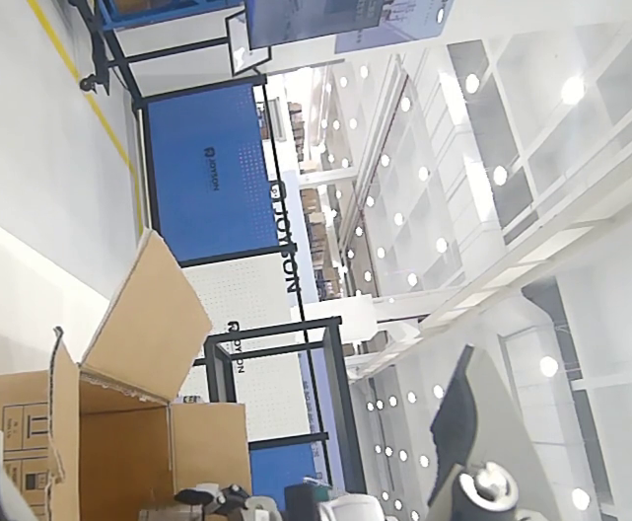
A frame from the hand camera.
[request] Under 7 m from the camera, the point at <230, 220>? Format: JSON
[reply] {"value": true}
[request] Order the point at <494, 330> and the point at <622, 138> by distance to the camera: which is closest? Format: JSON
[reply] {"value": "point at <622, 138>"}
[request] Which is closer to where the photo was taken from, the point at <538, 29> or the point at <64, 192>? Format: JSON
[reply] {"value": "point at <64, 192>"}
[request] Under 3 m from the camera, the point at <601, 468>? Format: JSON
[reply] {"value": false}
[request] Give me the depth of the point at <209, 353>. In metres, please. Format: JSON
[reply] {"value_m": 1.2}
